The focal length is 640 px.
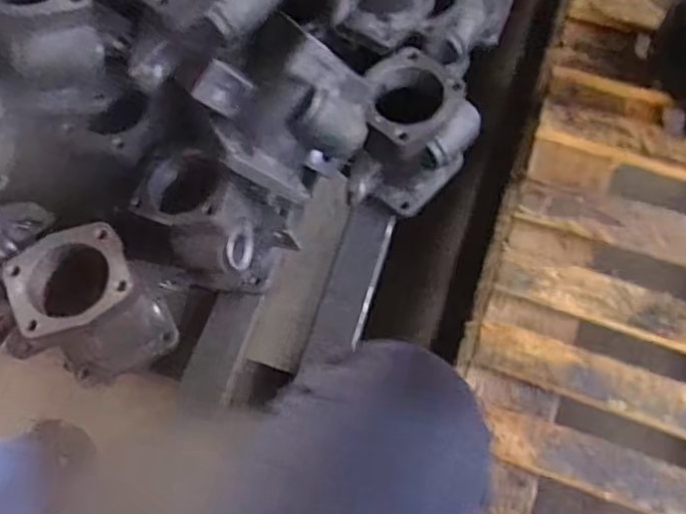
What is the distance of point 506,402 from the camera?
66.3 cm

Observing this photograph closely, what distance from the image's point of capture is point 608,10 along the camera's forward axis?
2.837 ft

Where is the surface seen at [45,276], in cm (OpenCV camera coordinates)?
(-27.0, 1.8, 57.6)

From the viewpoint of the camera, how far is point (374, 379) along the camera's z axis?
0.319 metres

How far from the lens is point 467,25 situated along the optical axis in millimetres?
723

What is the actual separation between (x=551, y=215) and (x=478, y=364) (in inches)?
7.66

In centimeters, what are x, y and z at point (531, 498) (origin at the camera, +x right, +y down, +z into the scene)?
(18.5, 23.7, 62.7)

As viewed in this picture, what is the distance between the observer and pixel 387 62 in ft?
2.164

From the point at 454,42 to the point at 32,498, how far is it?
1.954 feet

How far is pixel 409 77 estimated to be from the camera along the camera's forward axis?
69.8 centimetres

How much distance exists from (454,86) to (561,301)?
10.12 inches

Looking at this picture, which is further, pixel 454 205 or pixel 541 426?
pixel 454 205

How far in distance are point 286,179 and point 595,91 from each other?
1.477 feet

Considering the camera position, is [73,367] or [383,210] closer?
[73,367]

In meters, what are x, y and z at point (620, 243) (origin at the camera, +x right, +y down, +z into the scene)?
(0.314, -0.015, 0.725)

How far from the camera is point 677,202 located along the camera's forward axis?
906 mm

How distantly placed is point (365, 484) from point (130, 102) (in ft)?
1.627

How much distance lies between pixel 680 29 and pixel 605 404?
483 millimetres

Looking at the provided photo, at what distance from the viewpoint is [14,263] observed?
22.38 inches

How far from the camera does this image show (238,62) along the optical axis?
60.9 cm

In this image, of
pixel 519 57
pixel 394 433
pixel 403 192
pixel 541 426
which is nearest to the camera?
pixel 394 433

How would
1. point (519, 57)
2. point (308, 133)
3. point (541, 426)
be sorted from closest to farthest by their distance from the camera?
point (308, 133) → point (541, 426) → point (519, 57)

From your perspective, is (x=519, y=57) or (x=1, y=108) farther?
(x=519, y=57)
